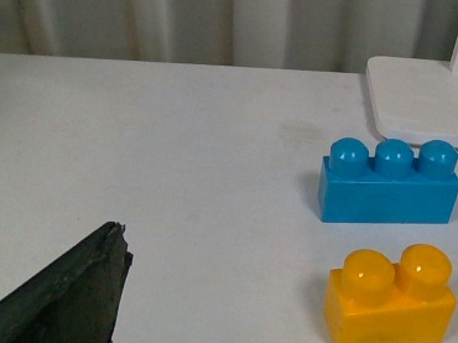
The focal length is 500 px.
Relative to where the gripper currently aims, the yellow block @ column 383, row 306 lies 44 mm right and 133 mm down.
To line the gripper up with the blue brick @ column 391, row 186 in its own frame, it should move 70 mm right and 131 mm down.
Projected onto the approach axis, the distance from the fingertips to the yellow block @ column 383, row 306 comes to 103 mm.
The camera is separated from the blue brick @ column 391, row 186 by 350 mm.
